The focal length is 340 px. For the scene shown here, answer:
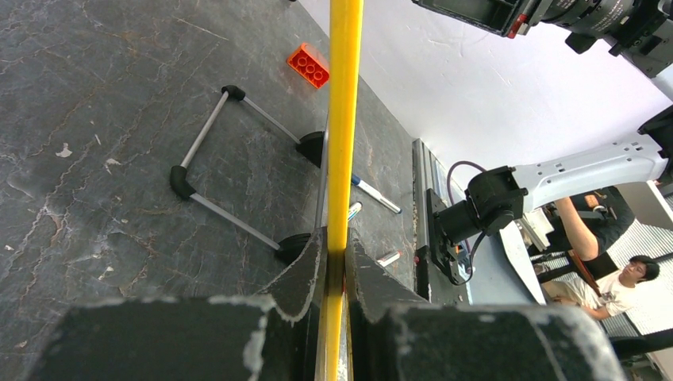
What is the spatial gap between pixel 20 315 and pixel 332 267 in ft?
0.501

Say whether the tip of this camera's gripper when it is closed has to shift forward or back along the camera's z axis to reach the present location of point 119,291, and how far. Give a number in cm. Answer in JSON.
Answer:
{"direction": "forward", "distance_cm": 3.6}

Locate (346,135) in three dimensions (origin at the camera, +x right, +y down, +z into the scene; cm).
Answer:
(0.1, -1.4, 8.7)

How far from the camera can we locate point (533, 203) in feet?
1.712

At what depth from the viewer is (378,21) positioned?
0.703 meters

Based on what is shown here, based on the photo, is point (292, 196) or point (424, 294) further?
point (424, 294)

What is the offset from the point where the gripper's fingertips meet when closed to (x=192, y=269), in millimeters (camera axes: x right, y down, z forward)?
(-96, 32, 74)

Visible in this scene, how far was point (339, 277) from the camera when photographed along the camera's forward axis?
0.091 metres

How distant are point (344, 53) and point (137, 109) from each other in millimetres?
237

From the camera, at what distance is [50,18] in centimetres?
23.6

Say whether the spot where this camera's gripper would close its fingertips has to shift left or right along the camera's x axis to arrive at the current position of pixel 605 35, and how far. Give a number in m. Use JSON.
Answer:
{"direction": "right", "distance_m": 0.270}

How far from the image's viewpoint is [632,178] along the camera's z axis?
491 millimetres

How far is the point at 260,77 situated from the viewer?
0.414 m

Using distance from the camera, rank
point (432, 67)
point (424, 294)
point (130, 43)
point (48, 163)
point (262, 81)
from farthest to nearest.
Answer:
point (432, 67)
point (424, 294)
point (262, 81)
point (130, 43)
point (48, 163)

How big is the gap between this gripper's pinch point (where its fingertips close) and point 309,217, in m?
0.202

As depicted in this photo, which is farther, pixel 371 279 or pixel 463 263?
pixel 463 263

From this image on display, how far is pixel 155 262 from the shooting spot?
0.208m

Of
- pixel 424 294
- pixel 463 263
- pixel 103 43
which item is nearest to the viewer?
pixel 103 43

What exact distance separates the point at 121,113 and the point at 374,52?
1.959ft

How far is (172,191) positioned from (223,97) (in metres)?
0.134

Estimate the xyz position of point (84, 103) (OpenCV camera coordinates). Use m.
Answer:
(-0.170, -0.058, 0.224)

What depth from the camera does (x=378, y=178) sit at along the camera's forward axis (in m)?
0.533

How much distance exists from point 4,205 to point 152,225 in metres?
0.070

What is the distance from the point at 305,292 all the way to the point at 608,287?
3.625 m

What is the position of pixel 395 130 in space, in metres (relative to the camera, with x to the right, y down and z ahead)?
(0.114, -0.131, 0.736)

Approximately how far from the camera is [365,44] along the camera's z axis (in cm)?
73.2

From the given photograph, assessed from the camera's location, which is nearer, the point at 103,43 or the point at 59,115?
the point at 59,115
